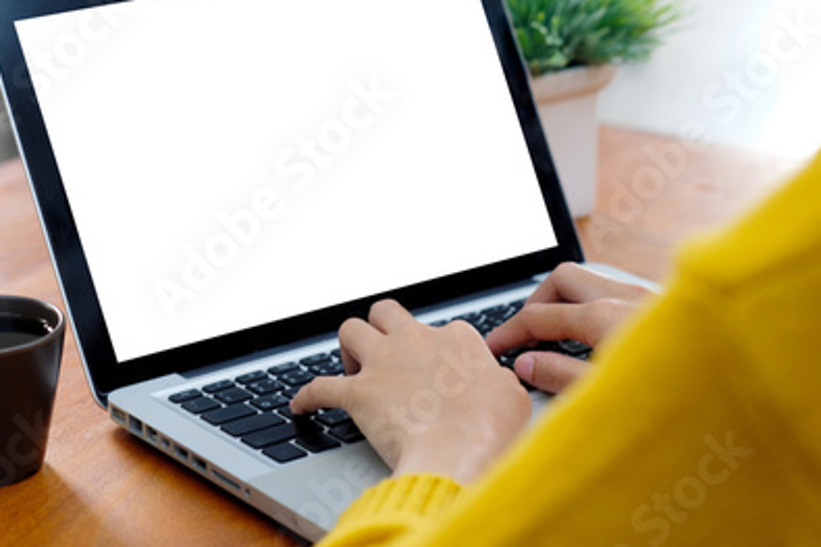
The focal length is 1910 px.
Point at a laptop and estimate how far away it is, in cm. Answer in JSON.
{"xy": [275, 186], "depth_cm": 107.6}
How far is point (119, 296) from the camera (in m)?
1.005
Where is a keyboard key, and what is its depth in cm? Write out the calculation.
Position in the image: (252, 423)
Endpoints: (223, 429), (281, 419)
Span in the image = √((281 − 223)² + (429 − 419)²) = 59 px
Real span ≈ 2.9 cm
Depth = focal length × real span / span in the image = 1910 × 2.9 / 59 = 93.9 cm
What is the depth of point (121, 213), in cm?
101.8
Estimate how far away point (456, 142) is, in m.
1.129
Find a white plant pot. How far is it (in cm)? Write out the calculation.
Position in the image: (572, 127)
Endpoints: (570, 69), (578, 217)
Span in the image = √((578 − 570)² + (217 − 69)²) = 148 px
Real span ≈ 9.8 cm
Depth = focal length × real span / span in the image = 1910 × 9.8 / 148 = 126.5 cm
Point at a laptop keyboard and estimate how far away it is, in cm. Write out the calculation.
Position in the image: (323, 429)
Endpoints: (190, 412), (585, 346)
Span in the image = √((585 − 190)² + (412 − 346)²) = 400 px
Real span ≈ 20.1 cm
Depth = focal length × real span / span in the image = 1910 × 20.1 / 400 = 96.0 cm
